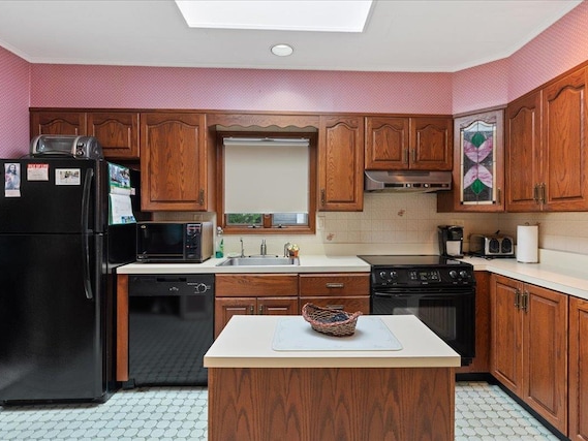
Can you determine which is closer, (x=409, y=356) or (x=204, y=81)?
(x=409, y=356)

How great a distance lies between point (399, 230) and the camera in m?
3.25

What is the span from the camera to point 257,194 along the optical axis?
3.29 meters

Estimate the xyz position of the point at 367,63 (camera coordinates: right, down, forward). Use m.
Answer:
(0.60, -1.27, 2.86)

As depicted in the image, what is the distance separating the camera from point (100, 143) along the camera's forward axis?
2.86 m

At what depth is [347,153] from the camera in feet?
9.54

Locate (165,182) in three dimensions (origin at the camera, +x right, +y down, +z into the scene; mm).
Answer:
(-1019, -305, 2874)

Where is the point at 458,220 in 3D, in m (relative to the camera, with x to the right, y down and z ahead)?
(1.52, 0.00, 3.23)

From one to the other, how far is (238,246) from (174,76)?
1.52m

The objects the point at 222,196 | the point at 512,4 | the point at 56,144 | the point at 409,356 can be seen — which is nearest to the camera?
the point at 409,356

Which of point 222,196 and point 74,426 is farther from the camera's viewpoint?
point 222,196

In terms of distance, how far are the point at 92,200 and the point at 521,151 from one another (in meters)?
2.98

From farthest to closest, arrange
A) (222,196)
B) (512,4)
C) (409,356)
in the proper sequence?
(222,196), (512,4), (409,356)

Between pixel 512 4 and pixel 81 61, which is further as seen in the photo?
pixel 81 61

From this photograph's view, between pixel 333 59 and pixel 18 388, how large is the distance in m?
3.21

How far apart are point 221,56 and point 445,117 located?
6.17 feet

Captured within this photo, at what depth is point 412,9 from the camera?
2115 millimetres

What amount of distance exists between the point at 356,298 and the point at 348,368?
1.54 meters

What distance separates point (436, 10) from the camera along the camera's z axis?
2125 millimetres

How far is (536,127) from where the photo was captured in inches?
92.5

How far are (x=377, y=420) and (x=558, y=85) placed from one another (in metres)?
2.25

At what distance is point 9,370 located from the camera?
7.90 feet

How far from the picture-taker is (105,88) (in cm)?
291
